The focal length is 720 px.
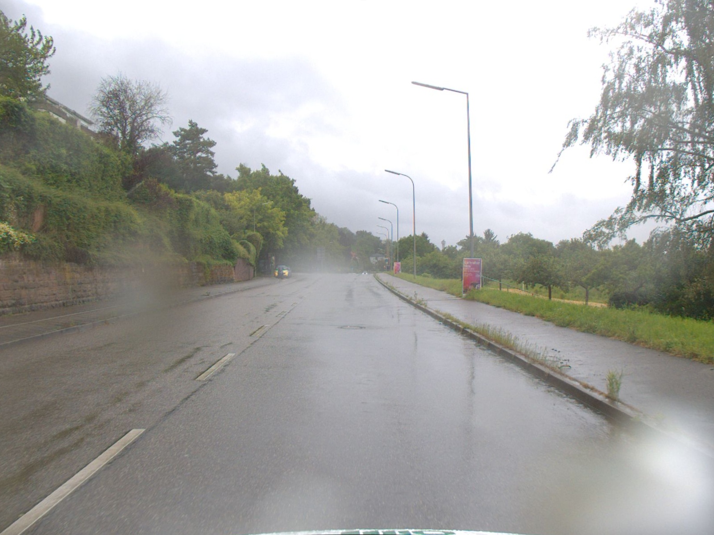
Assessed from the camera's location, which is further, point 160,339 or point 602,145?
point 602,145

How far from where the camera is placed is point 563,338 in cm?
1369

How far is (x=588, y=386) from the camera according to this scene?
874 cm

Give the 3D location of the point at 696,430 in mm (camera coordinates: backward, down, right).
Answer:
(-6250, 1345, 2947)

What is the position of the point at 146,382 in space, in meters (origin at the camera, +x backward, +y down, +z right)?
(-9.65, 1.46, -2.81)

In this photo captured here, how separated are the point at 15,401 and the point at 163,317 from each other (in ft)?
44.8

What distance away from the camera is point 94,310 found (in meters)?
22.5

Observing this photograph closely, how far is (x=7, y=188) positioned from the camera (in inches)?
836

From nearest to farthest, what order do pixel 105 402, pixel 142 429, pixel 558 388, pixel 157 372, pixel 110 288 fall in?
pixel 142 429 → pixel 105 402 → pixel 558 388 → pixel 157 372 → pixel 110 288

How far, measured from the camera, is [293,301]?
31073mm

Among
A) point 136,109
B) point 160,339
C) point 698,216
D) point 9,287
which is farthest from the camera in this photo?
point 136,109

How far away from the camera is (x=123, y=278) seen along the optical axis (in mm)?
30428

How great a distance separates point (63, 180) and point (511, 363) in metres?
20.6

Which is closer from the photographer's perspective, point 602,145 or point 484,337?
point 484,337

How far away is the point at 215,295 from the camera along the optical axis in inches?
1386

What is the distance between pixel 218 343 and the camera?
563 inches

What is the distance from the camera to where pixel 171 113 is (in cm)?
3848

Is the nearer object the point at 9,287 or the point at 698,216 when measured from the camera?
the point at 9,287

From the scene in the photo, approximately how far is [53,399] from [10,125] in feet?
58.2

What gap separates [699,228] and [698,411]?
16.8 meters

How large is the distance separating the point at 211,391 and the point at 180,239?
1569 inches

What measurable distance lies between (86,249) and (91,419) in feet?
73.2

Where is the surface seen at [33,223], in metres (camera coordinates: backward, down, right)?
(-23.80, -1.39, -10.68)
